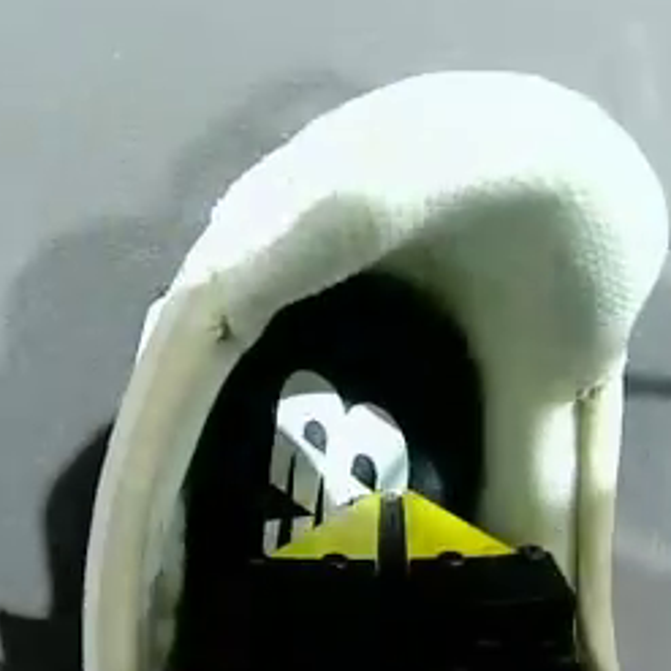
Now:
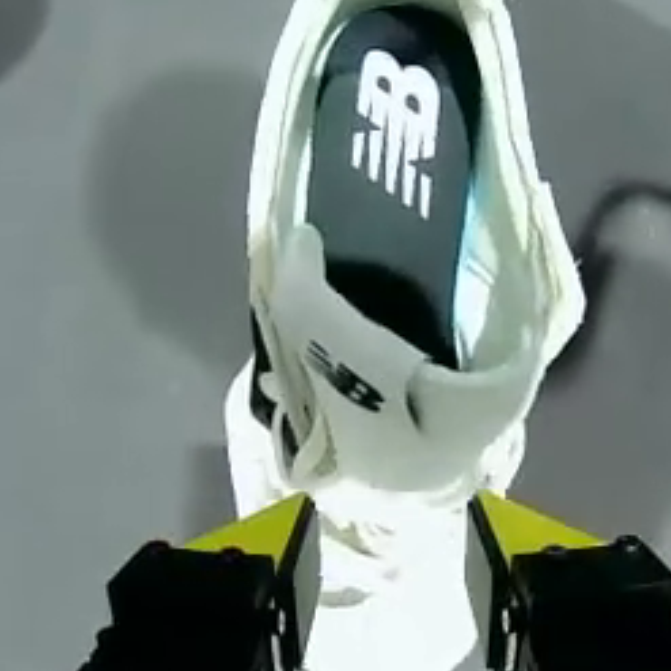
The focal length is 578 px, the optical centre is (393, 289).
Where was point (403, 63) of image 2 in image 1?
[348, 399]
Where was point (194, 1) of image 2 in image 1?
[12, 201]
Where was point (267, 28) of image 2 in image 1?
[117, 267]
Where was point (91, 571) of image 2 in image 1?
out of view
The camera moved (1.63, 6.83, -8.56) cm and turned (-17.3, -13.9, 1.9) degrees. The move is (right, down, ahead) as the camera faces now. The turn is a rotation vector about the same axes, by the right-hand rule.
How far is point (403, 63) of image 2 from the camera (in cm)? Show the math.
Same point in image 1: (348, 399)
Lens distortion: too large to triangulate
Estimated depth ≈ 19.5 cm
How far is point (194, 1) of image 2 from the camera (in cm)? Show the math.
Same point in image 1: (12, 201)
Lens distortion: too large to triangulate
Estimated depth ≈ 23.5 cm
